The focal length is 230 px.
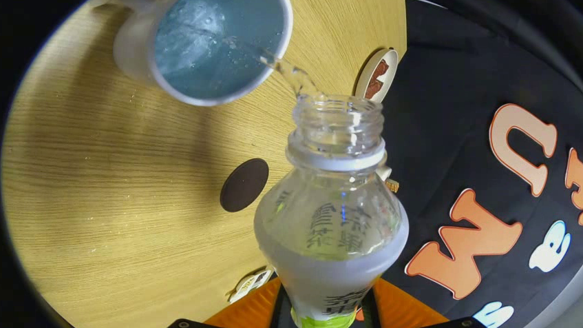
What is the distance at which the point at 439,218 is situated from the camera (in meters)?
0.56

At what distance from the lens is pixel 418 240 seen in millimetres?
578

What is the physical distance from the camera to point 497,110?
526 millimetres

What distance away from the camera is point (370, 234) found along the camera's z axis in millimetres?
70

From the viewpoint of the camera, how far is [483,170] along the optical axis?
1.725 ft

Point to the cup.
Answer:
(211, 39)

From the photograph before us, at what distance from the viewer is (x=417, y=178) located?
2.024 ft

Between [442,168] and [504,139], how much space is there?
28.2 cm

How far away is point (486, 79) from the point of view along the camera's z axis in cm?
55.7

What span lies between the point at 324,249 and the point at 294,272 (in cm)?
1.7

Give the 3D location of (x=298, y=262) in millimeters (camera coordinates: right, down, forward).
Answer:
(1, 39, 71)

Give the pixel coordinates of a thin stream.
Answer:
(286, 71)

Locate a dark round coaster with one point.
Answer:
(244,185)

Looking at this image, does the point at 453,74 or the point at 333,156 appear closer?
the point at 333,156

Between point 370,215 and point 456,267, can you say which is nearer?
point 370,215

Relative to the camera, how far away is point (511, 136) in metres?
0.49

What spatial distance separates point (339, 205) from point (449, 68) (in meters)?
0.91

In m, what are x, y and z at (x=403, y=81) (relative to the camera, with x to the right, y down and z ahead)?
(0.387, -0.355, 0.699)

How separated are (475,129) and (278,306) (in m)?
0.80

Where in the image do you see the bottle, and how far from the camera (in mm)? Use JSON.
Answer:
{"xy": [332, 222], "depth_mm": 73}

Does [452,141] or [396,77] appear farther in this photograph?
[396,77]
